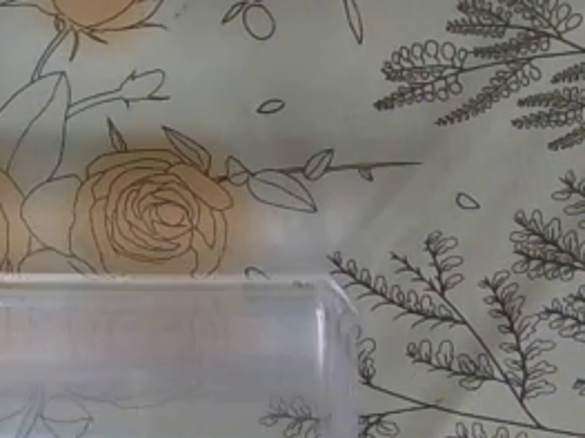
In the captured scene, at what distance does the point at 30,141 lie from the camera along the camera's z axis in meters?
0.143

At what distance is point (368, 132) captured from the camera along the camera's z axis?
5.52 inches

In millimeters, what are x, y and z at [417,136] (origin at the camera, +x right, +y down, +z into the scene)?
(20, -13, 140)

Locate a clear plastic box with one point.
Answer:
(1, 390)

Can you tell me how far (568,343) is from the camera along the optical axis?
15.3cm

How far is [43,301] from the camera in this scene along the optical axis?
0.499ft

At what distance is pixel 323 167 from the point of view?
0.467ft

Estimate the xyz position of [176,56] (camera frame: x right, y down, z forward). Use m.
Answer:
(-0.018, -0.026, 0.137)

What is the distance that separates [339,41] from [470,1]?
0.069 feet

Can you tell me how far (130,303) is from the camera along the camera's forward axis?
15.1 cm

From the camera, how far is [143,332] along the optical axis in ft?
0.495

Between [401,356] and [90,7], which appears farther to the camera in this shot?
[401,356]

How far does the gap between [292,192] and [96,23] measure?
0.041 meters

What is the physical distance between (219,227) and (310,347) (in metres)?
0.026

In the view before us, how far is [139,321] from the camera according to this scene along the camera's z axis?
0.495ft

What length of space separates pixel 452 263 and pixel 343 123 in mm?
31
